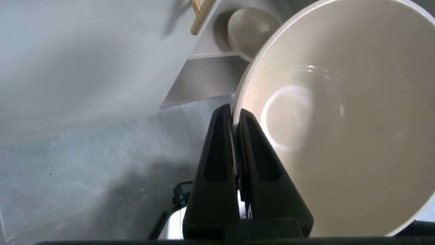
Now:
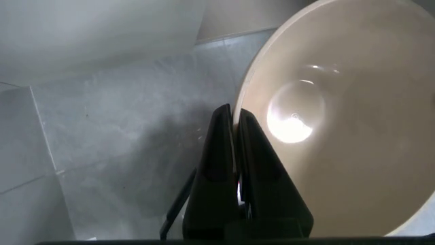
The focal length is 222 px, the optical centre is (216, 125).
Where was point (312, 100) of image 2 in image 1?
hidden
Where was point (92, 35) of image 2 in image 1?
[87, 102]
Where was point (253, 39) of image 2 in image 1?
[203, 105]
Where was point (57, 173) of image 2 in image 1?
[6, 240]
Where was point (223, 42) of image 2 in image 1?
[180, 106]
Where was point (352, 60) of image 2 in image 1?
hidden
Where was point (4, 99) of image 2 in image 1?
out of view
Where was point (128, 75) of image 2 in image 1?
[96, 135]
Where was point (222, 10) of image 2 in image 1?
[180, 83]
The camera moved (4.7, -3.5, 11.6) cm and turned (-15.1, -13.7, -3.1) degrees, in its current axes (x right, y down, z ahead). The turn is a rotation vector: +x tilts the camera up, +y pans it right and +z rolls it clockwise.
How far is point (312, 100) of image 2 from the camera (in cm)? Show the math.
Same point in image 1: hidden, so can't triangulate
Depth by eye ≈ 16.6 cm
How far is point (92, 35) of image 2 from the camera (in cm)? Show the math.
Same point in image 1: (87, 102)
Lens distortion: small
Corrected for the turn = (87, 102) rotated by (15.1, 13.7, 3.1) degrees = (148, 40)
Parallax in x = 148 − 92 = 56 px
Pixels from centre = 148 − 216 = -68 px
Depth = (focal length × move right − pixels from centre × move ahead) ÷ parallax = (222 × 4.7 − (-68) × 11.6) ÷ 56 = (1043.4 − (-788.8)) ÷ 56 = 1832.2 ÷ 56 = 32.7 cm
